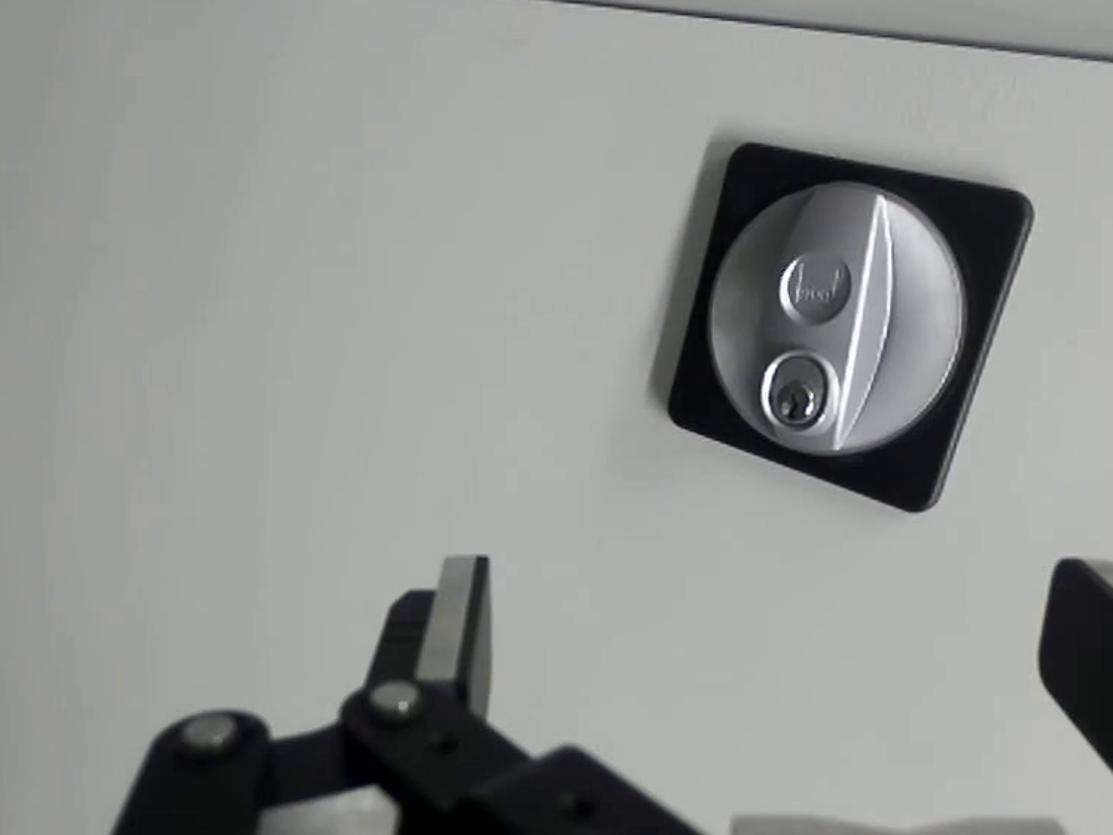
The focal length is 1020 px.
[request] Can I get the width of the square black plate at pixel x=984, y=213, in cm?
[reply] 8.8 cm
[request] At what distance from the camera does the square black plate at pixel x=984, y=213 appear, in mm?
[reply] 274 mm
